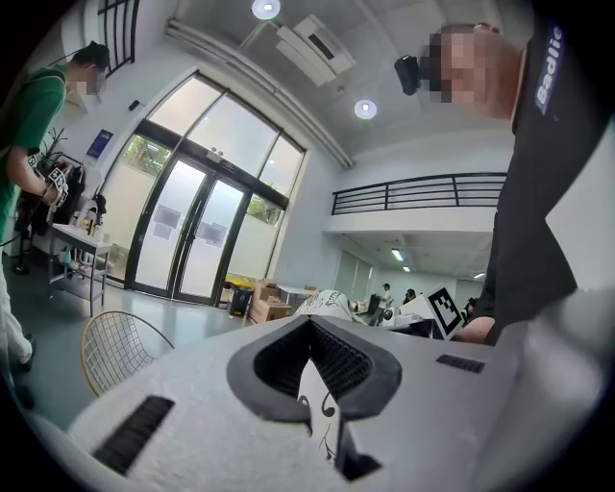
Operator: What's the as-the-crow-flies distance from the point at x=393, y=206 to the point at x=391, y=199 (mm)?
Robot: Looks like 180 mm.
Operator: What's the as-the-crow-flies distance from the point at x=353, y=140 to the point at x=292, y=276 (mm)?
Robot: Looks like 4324 mm.
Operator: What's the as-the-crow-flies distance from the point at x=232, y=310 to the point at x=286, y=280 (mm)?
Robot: Looks like 1300 mm.
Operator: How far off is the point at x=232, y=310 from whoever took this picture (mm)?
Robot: I'd say 2288 mm.
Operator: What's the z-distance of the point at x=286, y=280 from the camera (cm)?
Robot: Approximately 316.1 cm.
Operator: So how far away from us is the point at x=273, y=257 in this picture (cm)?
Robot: Somewhere near 315.1 cm.
